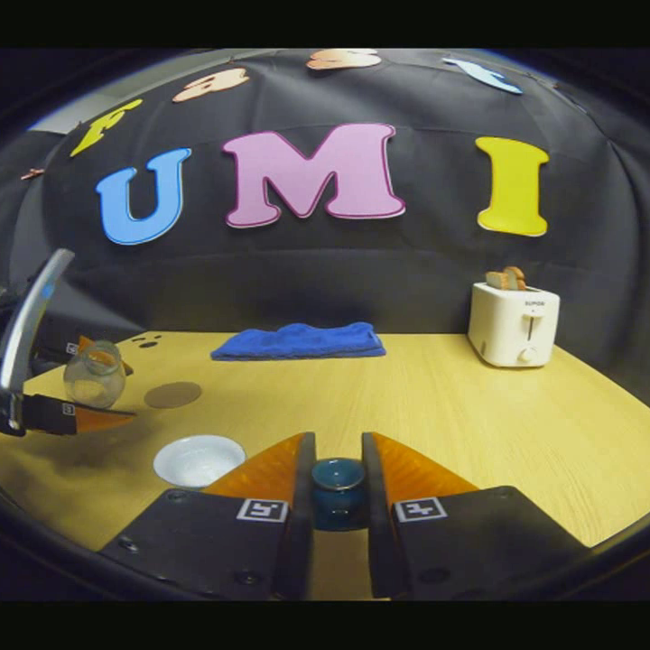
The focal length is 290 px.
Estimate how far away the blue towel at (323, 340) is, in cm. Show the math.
Real size ≈ 35.0 cm
Opposite edges: (225, 342), (378, 339)
Size in pixels = √((378 - 225)² + (342 - 339)²) = 153 px
Depth = focal length · real size / size in pixels = 290 · 35.0 / 153 = 66.3 cm
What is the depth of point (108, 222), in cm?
58.4
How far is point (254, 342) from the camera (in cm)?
63.6
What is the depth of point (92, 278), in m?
0.674
